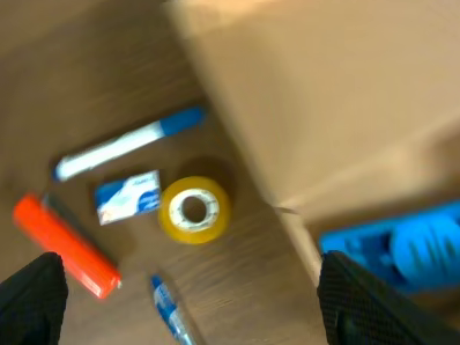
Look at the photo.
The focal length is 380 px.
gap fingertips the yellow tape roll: 0.214 metres
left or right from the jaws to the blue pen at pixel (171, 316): left
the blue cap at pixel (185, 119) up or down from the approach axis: down
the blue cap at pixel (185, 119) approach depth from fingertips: 0.223 metres
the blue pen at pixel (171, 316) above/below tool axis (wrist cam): down: 0.199 metres
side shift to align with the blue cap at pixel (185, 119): left: 0.010 metres
